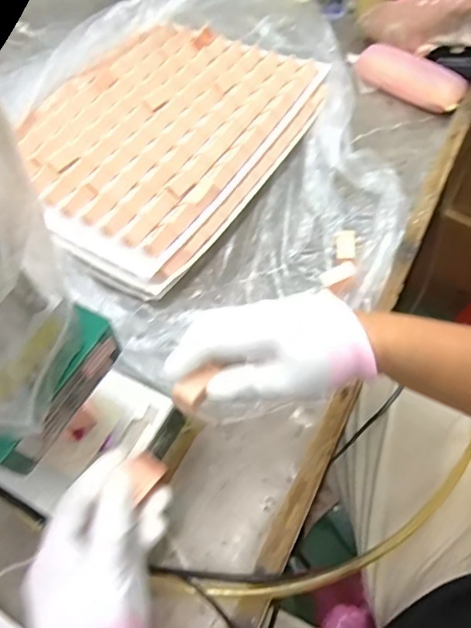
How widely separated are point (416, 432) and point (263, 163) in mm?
350

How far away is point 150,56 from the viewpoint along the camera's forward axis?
63.7cm

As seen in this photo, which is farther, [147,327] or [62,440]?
[147,327]

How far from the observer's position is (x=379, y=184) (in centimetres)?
55.8

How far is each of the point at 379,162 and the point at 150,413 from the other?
15.76 inches

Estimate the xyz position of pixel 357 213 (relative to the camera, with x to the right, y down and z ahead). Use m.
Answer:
(0.142, -0.118, 0.543)

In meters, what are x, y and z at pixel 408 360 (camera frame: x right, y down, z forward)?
(0.115, 0.031, 0.309)

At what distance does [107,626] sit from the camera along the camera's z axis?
0.246 m

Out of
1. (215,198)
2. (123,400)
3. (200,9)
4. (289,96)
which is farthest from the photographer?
(200,9)

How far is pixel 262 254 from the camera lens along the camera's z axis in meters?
0.522

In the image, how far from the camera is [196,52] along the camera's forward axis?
25.51 inches

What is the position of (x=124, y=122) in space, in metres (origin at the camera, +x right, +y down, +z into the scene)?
(-0.135, -0.234, 0.566)

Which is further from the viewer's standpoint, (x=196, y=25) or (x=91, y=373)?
(x=196, y=25)

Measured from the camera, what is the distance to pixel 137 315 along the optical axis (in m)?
0.456

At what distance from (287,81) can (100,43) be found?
0.255m

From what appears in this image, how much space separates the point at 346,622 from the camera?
0.524 metres

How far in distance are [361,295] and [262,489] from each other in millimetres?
201

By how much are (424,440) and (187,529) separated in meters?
0.267

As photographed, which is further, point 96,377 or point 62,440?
point 62,440

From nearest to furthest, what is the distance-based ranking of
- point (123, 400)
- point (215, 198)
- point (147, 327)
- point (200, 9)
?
point (123, 400)
point (147, 327)
point (215, 198)
point (200, 9)

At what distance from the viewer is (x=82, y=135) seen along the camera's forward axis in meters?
0.558

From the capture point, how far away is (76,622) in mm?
247

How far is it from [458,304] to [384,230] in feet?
2.330
